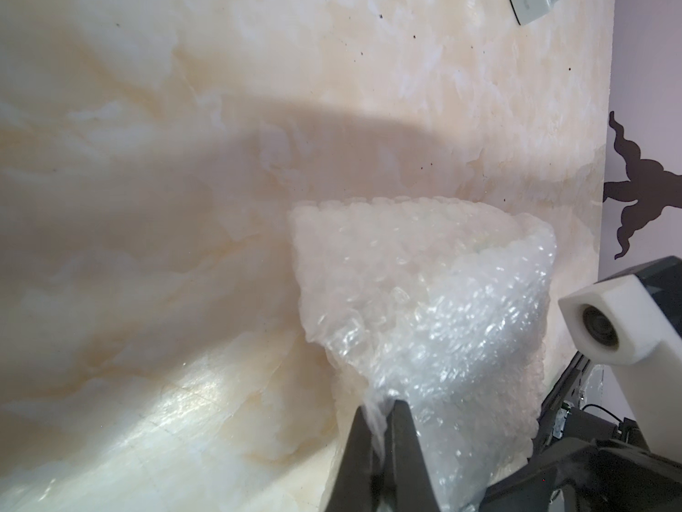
(1) Looking at this photo, what's the depth of the spot at <154, 292>?
Solution: around 10.7 cm
(2) How far does the spot at <257, 286> lie from the point of view of this shot?
Solution: around 12.7 cm
(3) which one is more distant the spot at <252, 215> or the spot at <397, 178>
Solution: the spot at <397, 178>
(4) What's the camera depth reading for the spot at <213, 280>?
Solution: around 11.7 cm
(5) Check whether the spot at <220, 8> lies at a greater depth than the spot at <51, 113>. Return a boolean.
Solution: true
